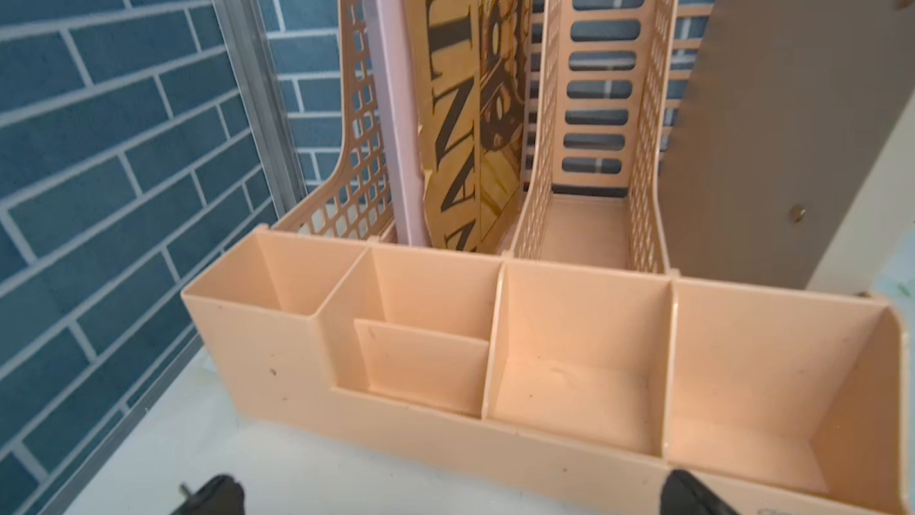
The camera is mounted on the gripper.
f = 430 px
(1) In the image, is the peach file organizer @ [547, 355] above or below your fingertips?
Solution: In the image, the peach file organizer @ [547, 355] is above the fingertips.
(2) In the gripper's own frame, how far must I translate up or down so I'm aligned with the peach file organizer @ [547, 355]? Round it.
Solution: The TCP, moving up or down in the gripper's own frame to center on the peach file organizer @ [547, 355], needs to go 3 inches down.
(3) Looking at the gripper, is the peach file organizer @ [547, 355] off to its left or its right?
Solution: The peach file organizer @ [547, 355] is positioned to the gripper's right.
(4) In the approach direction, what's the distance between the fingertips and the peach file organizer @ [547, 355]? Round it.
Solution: For the fingertips to be even with the peach file organizer @ [547, 355], the arm must advance 5 inches.
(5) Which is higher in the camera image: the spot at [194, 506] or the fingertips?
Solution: The fingertips are higher in the camera image.
